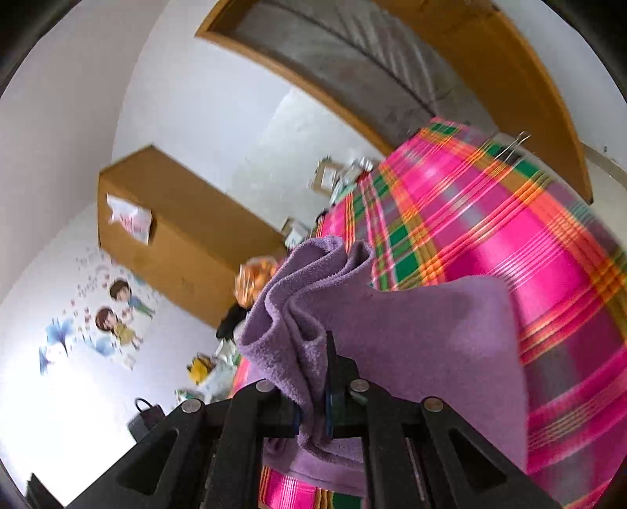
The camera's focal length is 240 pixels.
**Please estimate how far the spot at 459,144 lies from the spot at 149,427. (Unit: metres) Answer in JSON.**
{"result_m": 0.588}

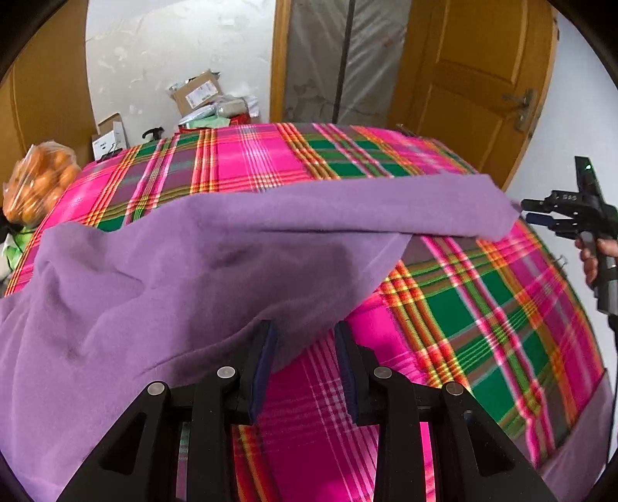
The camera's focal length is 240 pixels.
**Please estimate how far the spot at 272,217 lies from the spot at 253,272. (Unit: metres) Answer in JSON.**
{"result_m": 0.045}

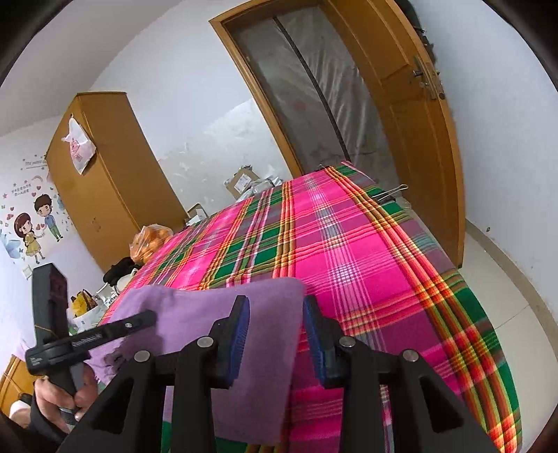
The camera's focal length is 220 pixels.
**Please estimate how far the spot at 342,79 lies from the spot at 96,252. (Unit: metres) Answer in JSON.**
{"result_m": 2.473}

